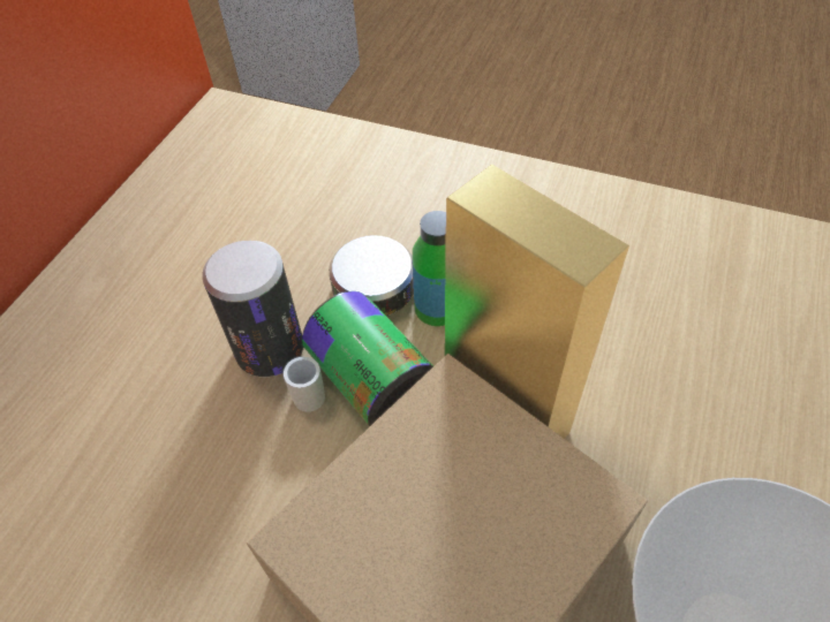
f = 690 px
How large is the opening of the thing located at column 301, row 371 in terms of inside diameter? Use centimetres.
2.5
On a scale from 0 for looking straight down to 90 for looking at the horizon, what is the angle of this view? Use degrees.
38
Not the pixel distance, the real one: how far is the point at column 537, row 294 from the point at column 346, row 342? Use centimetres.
20.4
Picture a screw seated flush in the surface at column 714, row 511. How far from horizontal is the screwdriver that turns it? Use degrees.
28
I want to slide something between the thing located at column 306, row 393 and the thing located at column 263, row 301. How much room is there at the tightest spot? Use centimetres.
2.0
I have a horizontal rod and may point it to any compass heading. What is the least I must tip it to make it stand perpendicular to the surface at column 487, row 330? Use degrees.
0
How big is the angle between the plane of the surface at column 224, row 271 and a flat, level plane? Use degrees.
0
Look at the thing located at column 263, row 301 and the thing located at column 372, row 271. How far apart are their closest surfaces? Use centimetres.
4.8
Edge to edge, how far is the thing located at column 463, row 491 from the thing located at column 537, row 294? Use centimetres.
0.5
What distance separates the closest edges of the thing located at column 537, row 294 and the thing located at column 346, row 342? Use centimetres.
0.8
